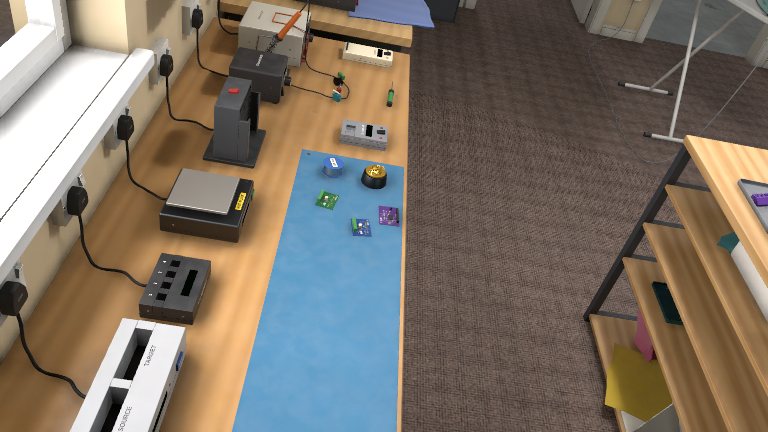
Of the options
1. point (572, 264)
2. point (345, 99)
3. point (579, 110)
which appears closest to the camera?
point (345, 99)

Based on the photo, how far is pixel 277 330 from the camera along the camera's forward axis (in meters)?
1.243

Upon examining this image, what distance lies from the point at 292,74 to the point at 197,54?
0.291 metres

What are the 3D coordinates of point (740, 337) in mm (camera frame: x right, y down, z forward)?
(888, 303, 1592)

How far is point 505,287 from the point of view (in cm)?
257.1

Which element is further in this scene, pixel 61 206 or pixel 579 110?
pixel 579 110

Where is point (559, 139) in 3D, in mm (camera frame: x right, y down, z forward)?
(977, -426, 3559)

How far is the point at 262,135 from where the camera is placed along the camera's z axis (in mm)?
1713

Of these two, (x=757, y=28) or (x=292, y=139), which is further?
(x=757, y=28)

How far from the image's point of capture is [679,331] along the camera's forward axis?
203.8 cm

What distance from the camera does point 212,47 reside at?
2053 mm

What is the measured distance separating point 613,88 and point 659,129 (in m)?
0.480

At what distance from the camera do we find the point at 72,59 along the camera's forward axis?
1399 mm

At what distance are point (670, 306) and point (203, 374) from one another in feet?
5.214

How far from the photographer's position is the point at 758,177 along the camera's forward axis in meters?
1.863

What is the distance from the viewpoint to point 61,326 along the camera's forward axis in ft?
3.813

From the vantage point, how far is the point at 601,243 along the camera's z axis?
290.9cm

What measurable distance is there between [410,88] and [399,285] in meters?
2.459

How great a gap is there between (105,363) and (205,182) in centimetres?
50.4

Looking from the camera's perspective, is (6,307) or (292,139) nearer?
(6,307)

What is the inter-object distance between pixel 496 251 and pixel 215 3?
1.479 metres

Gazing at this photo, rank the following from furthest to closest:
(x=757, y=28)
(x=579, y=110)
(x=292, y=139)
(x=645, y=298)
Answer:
(x=757, y=28), (x=579, y=110), (x=645, y=298), (x=292, y=139)

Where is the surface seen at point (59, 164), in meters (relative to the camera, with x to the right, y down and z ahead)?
(-0.575, -0.091, 1.132)
